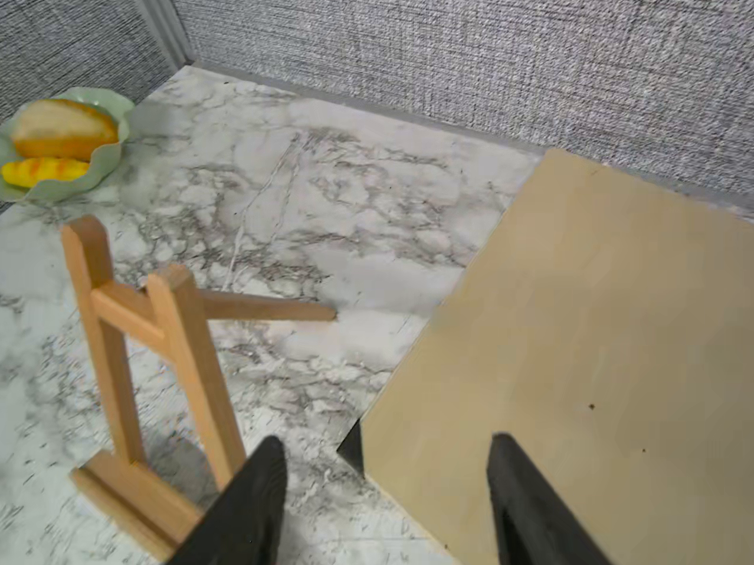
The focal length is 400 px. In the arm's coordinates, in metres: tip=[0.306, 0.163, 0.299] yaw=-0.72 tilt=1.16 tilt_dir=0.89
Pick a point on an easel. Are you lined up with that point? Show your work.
Easel: at (190, 347)
Spot straight below the gripper: (421, 553)
Error right in the image ≈ -0.105 m
Error up in the image ≈ 0.062 m
Image right, in the arm's axes = (cos(yaw), sin(yaw)) = (cos(-0.72), sin(-0.72)) = (0.752, -0.659)
Image up, in the arm's axes = (-sin(yaw), cos(yaw)) = (0.659, 0.752)
Move = error right × image right + error up × image up = -0.105 × (0.752, -0.659) + 0.062 × (0.659, 0.752) = (-0.038, 0.116) m
Target = tip + move = (0.306, 0.163) + (-0.038, 0.116) = (0.268, 0.279) m
Length of the move = √((-0.038)² + 0.116²) = 0.122 m
Lined up (within 0.02 m)? 0.122 ≥ 0.02, so no
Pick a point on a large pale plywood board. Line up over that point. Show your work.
Large pale plywood board: at (603, 333)
Spot straight below the gripper: (421, 553)
Error right in the image ≈ 0.193 m
Error up in the image ≈ 0.171 m
Image right, in the arm's axes = (cos(yaw), sin(yaw)) = (cos(-0.72), sin(-0.72)) = (0.752, -0.659)
Image up, in the arm's axes = (-sin(yaw), cos(yaw)) = (0.659, 0.752)
Move = error right × image right + error up × image up = 0.193 × (0.752, -0.659) + 0.171 × (0.659, 0.752) = (0.258, 0.001) m
Target = tip + move = (0.306, 0.163) + (0.258, 0.001) = (0.564, 0.164) m
Length of the move = √(0.258² + 0.001²) = 0.258 m
Lined up already (within 0.02 m)? 0.258 ≥ 0.02, so no
